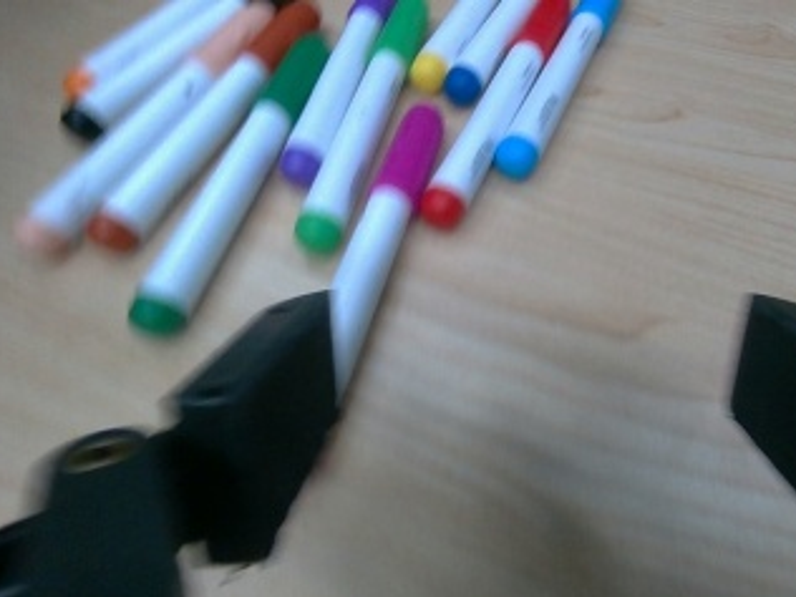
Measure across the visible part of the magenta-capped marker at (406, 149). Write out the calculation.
True span ≈ 1.6 cm
Endpoints: (391, 143), (435, 162)
Span in pixels = √((435 − 391)² + (162 − 143)²) = 48 px
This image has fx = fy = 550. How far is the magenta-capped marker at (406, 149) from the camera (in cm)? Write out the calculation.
Depth = focal length × true span / span in pixels = 550 × 1.6 / 48 = 18.3 cm
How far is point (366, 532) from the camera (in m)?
0.134
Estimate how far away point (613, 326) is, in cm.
16.7
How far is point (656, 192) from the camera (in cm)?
19.7
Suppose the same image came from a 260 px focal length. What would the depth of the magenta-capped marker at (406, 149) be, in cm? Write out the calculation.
Depth = focal length × true span / span in pixels = 260 × 1.6 / 48 = 8.7 cm
